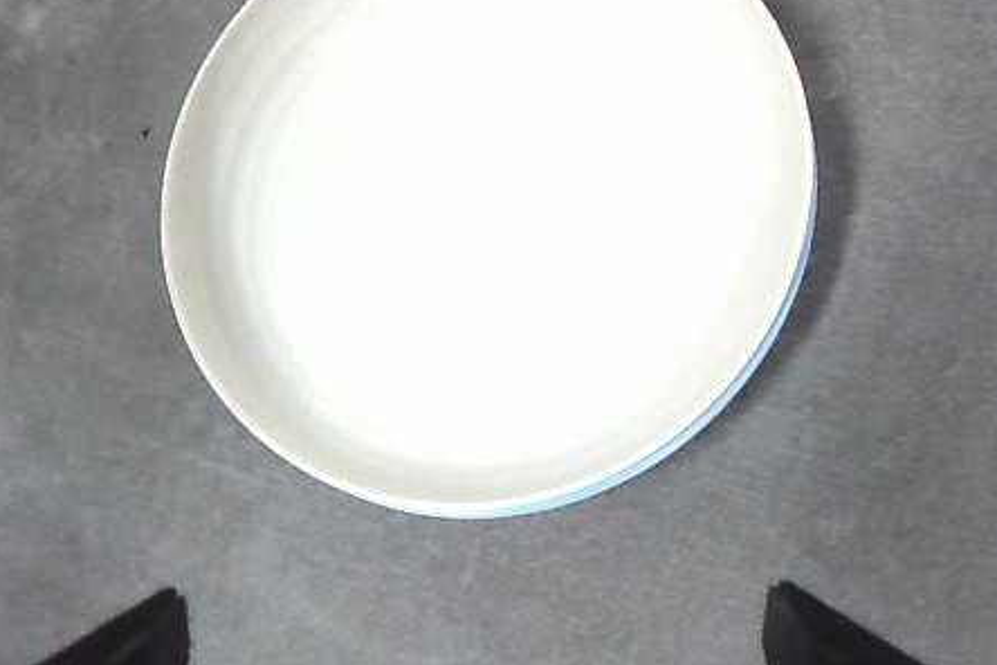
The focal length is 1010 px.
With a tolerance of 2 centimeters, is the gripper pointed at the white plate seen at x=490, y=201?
Yes.
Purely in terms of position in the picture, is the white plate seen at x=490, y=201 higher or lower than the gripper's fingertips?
Higher.
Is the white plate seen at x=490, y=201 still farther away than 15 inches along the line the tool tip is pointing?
No.
